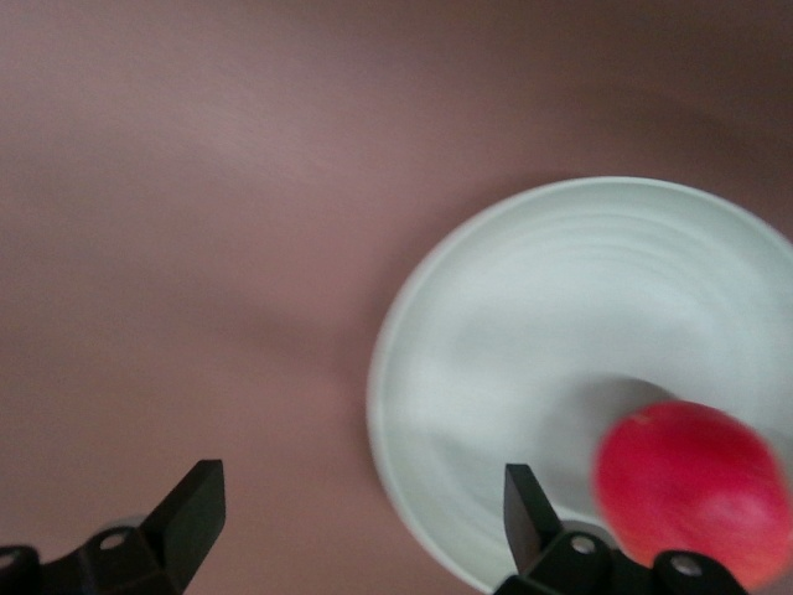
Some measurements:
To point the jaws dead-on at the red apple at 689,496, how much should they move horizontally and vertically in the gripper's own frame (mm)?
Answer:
133 millimeters right, 27 millimeters down
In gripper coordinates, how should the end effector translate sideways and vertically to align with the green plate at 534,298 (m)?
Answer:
0.083 meters right, 0.050 meters up
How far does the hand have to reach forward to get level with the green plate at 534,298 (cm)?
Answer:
9.4 centimeters
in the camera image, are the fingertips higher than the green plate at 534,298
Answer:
no
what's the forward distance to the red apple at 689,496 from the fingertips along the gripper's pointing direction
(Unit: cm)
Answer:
3.1 centimeters
